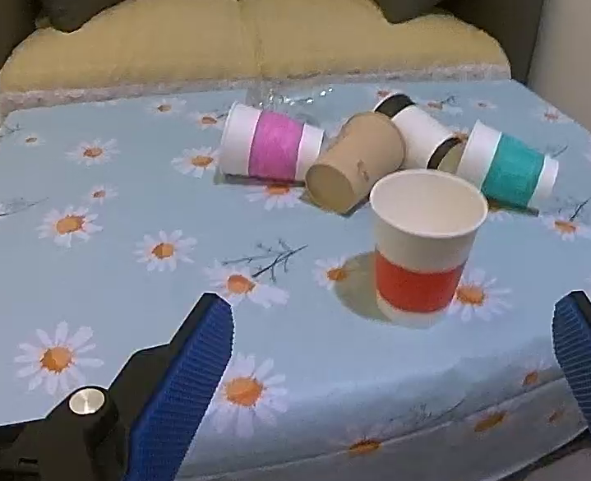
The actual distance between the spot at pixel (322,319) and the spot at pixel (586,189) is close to 13.0 inches.
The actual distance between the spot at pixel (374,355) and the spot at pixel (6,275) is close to 11.3 inches.
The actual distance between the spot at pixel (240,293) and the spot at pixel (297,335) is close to 2.2 inches.
